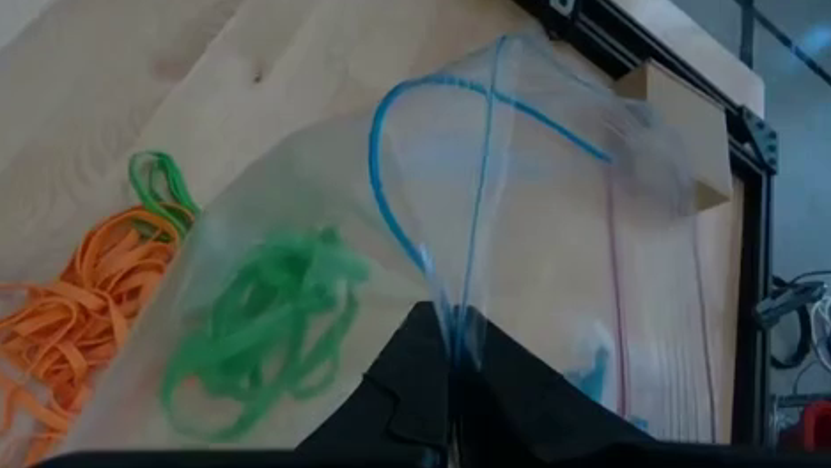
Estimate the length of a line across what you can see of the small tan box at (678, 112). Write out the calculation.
Actual size ≈ 13.8 cm
Edge pixels: (644, 63), (730, 187)
Size in pixels = √((730 - 644)² + (187 - 63)²) = 151 px
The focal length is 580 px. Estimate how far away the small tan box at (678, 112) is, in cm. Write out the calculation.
Depth = focal length × actual size / size in pixels = 580 × 13.8 / 151 = 53.0 cm
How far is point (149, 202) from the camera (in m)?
0.327
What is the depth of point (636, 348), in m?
0.473
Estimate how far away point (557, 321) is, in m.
0.442
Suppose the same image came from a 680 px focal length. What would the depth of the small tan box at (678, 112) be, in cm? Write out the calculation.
Depth = focal length × actual size / size in pixels = 680 × 13.8 / 151 = 62.1 cm
